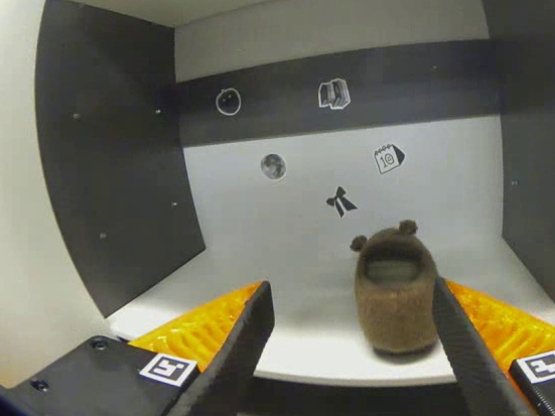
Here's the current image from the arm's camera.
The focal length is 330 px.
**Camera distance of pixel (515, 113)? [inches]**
~11.2 in

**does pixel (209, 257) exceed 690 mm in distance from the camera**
no

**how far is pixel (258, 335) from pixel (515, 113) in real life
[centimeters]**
~37.3 cm

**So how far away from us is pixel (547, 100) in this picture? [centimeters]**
~19.3 cm

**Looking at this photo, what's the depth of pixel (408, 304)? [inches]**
~8.5 in

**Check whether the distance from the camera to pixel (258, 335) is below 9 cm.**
no

